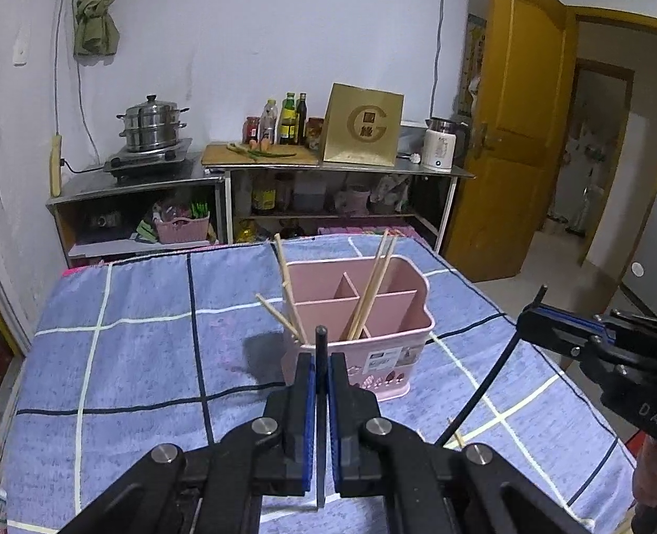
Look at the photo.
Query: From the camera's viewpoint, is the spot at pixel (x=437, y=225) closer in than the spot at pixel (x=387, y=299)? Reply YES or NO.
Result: NO
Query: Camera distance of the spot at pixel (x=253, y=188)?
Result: The depth is 149.1 centimeters.
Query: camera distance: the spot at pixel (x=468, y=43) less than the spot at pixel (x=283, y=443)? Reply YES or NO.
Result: NO
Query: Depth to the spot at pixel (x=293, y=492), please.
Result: Looks like 6.7 centimeters.
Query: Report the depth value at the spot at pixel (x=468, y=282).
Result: Its depth is about 60.2 centimeters.
